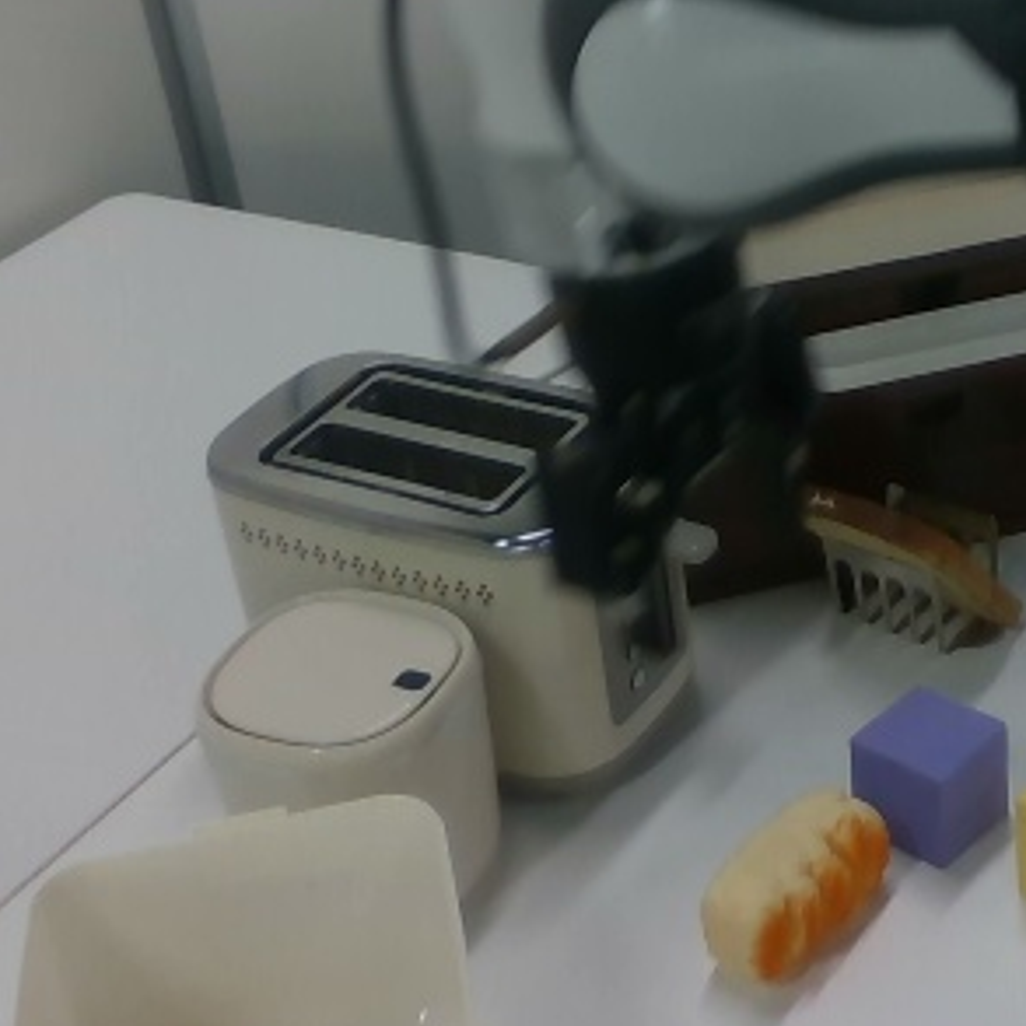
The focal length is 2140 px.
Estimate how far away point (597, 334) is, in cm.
76.2
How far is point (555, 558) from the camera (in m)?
0.79
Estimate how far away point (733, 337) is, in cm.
77.2
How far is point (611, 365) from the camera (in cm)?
76.8
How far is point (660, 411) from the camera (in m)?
0.79
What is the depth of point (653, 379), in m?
0.77
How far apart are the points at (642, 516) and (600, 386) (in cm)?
5.5
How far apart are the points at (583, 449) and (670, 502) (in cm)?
4.3
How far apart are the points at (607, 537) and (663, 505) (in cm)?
2.8
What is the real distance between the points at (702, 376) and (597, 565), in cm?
7.9
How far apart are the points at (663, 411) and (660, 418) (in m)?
0.003
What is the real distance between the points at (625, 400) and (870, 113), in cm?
22.3
